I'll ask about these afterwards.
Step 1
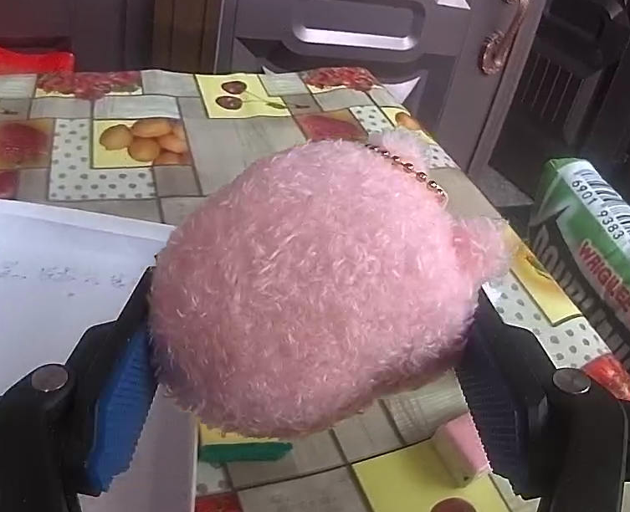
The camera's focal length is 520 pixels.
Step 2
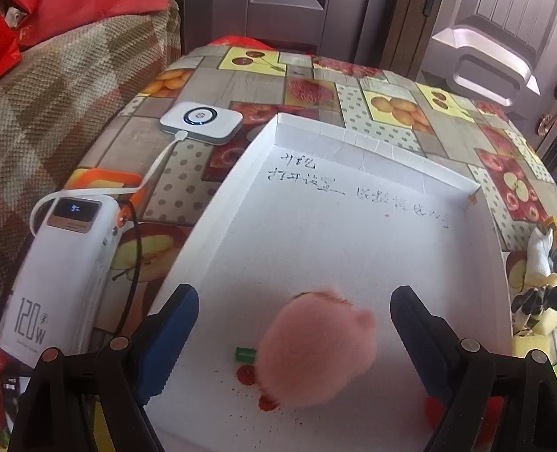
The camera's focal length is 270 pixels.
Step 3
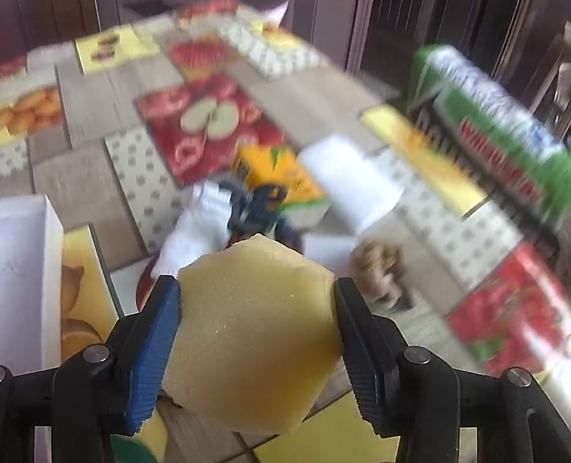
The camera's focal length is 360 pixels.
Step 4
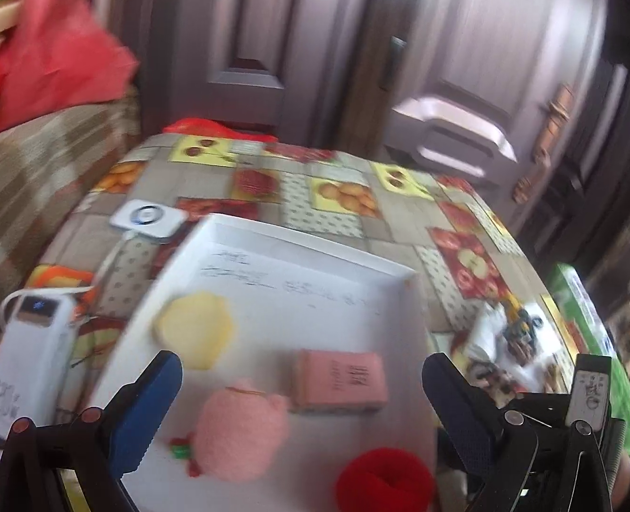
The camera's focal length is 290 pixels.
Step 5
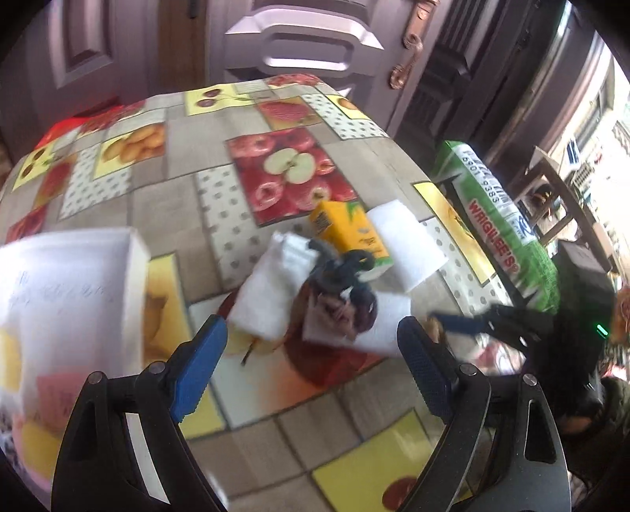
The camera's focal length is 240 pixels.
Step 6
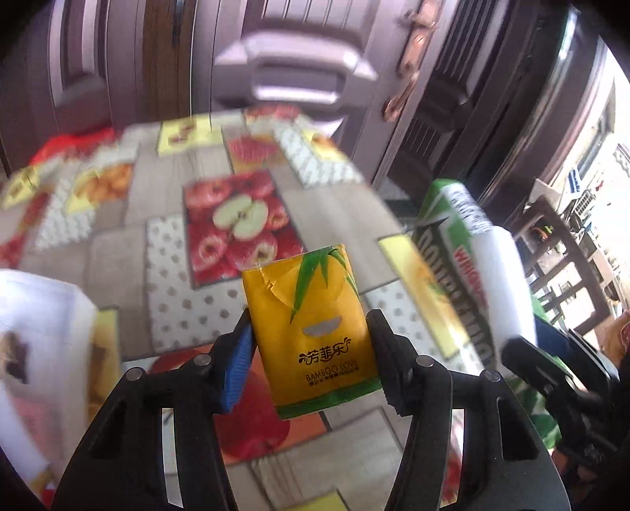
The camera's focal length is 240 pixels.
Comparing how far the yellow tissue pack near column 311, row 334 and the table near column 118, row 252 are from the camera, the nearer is the yellow tissue pack.
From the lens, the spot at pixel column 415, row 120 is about 1414 millimeters away.
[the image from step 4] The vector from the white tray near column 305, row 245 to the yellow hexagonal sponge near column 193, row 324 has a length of 157 millimeters.
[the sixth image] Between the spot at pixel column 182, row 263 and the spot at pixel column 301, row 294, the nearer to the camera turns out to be the spot at pixel column 301, row 294.
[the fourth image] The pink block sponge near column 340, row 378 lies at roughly 219 millimeters from the camera.
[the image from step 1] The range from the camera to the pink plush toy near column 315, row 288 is 90 millimeters.
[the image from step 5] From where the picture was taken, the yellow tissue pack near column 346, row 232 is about 198 millimeters away.
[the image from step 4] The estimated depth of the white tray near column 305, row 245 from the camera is 335 millimeters.
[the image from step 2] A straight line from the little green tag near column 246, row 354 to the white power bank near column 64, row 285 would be 139 millimeters long.
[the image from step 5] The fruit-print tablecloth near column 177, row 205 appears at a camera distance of 229 millimeters.
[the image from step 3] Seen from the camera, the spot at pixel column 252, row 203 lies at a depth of 224 millimeters.
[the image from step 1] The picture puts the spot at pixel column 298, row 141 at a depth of 670 millimeters.
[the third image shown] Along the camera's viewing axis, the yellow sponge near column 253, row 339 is 107 millimeters out.
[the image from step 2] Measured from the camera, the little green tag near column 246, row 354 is 169 millimeters away.
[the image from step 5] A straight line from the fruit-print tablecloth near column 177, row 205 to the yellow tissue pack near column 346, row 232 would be 180 millimeters long.
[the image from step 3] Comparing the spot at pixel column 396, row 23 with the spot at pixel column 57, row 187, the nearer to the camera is the spot at pixel column 57, row 187.
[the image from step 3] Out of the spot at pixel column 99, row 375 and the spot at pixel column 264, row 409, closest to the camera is the spot at pixel column 99, row 375.
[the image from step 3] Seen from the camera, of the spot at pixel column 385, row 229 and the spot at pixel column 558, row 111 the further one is the spot at pixel column 558, row 111.
